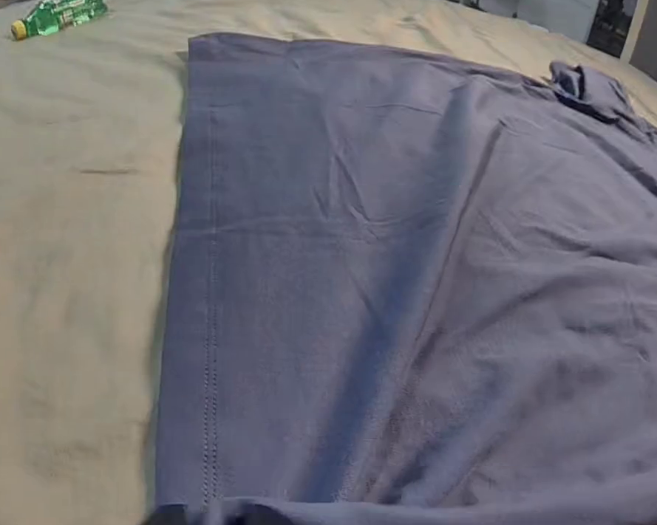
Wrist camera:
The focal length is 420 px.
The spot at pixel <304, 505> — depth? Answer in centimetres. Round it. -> 12
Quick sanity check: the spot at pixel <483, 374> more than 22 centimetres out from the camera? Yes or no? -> No
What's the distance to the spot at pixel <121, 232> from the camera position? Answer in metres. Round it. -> 0.18
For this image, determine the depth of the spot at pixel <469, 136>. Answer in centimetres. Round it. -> 32
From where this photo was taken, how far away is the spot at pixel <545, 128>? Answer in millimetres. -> 383
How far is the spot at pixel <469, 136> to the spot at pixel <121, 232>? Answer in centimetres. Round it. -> 26
